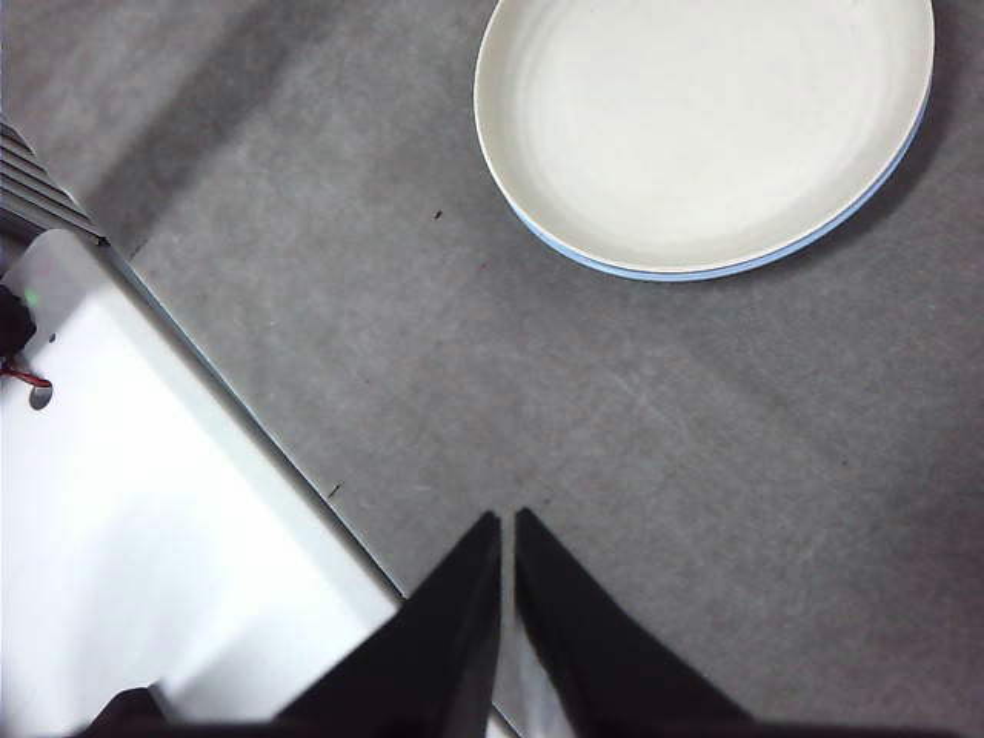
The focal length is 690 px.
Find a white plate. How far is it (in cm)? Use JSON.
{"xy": [706, 125], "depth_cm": 33.2}
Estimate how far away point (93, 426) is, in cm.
41.7
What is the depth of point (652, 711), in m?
0.067
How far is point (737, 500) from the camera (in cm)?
29.3
